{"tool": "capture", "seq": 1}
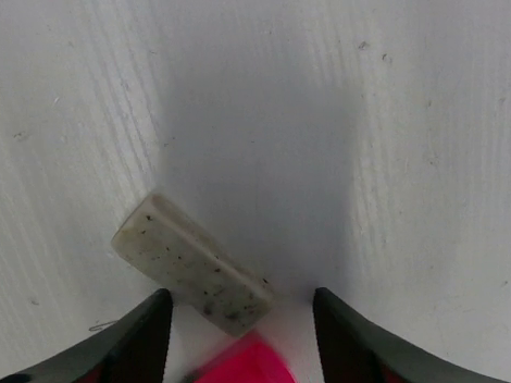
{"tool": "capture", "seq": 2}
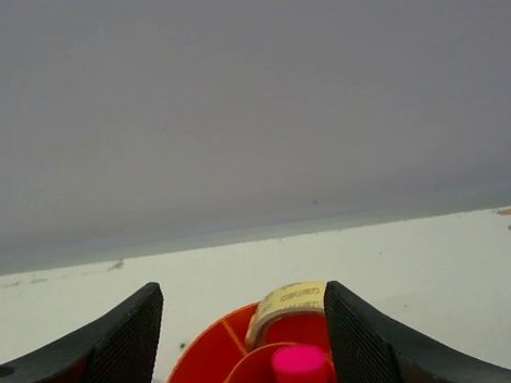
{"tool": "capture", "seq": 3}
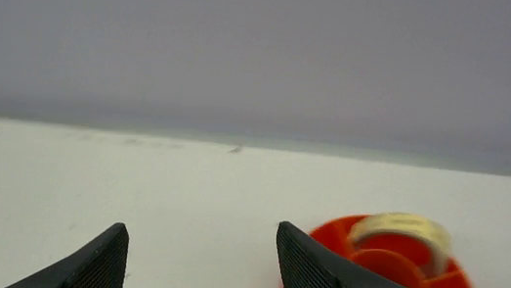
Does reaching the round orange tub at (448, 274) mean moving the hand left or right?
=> right
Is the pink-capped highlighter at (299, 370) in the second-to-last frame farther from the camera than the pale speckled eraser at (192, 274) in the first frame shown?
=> yes
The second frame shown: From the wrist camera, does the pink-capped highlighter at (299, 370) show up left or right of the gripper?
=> right
